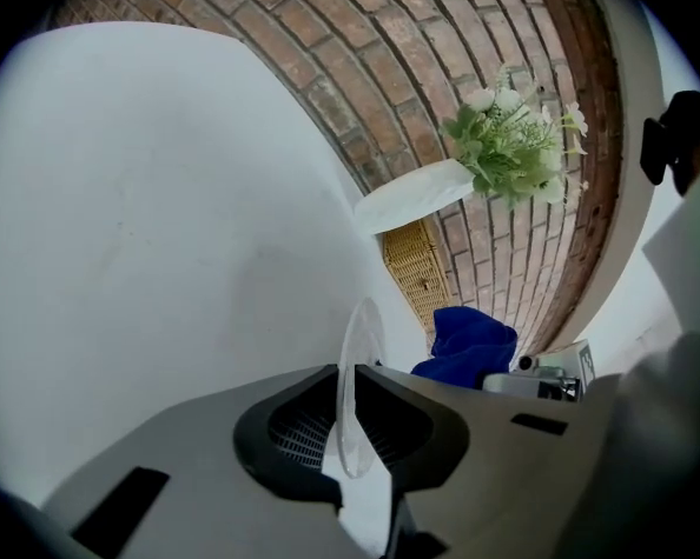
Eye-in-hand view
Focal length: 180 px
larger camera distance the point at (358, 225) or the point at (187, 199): The point at (358, 225).
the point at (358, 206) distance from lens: 27.2 cm.
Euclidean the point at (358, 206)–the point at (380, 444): 28.4 cm.
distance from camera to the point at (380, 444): 7.4 cm.
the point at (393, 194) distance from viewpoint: 24.1 cm.
